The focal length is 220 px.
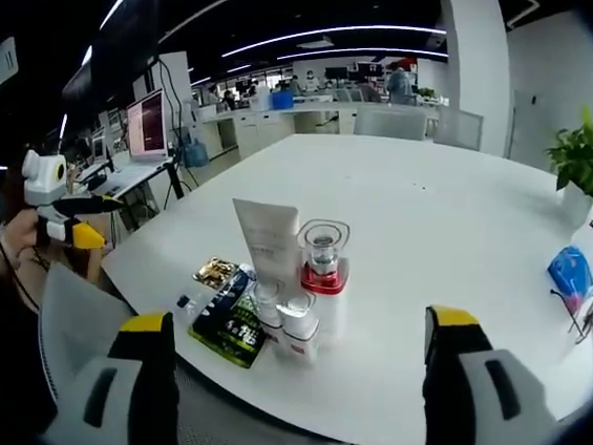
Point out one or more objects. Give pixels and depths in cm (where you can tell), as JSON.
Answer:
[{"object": "blue pouch", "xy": [572, 270]}, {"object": "white tube", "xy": [270, 244], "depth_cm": 18.2}, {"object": "big white table", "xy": [428, 205], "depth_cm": 46.5}, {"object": "potted plant", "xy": [587, 163]}]

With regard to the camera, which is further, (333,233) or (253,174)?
(253,174)

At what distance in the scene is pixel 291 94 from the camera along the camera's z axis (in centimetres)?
262.0

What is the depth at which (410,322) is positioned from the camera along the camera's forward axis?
244 millimetres

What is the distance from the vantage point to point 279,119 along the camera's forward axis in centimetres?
255.5

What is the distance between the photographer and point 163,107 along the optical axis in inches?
20.56

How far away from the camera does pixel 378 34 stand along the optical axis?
11.449 ft

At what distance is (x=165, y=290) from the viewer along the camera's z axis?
340 mm

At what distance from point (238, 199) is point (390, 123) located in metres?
1.185

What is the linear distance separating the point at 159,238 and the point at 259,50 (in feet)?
19.794

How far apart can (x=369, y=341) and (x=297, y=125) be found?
3201 mm

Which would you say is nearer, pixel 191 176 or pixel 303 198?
pixel 303 198

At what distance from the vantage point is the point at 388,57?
4.007 metres

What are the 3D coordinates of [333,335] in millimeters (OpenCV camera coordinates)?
(42, 130, 229)

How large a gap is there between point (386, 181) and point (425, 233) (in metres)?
0.248

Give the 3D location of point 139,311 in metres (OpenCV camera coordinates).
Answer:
(-0.279, 0.160, 0.297)

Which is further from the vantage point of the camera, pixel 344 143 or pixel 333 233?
pixel 344 143

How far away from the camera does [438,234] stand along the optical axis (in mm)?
377
